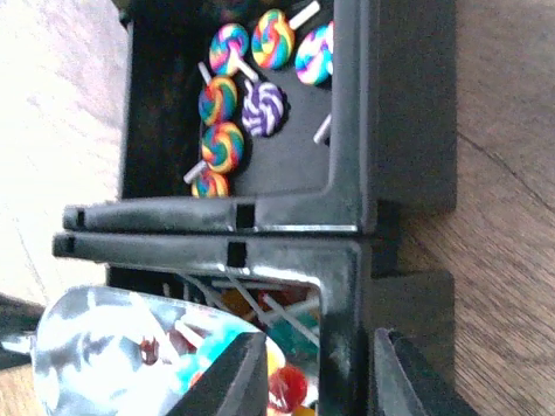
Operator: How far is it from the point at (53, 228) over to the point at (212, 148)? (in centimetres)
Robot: 21.3 cm
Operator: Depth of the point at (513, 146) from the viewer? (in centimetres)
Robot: Depth: 14.5 cm.
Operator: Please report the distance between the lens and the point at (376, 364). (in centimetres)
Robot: Its depth is about 8.9 cm.
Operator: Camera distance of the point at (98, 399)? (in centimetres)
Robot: Roughly 17.8 cm.
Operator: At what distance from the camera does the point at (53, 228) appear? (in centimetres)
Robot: 38.1 cm, roughly.
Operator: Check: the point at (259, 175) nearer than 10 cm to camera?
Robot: no
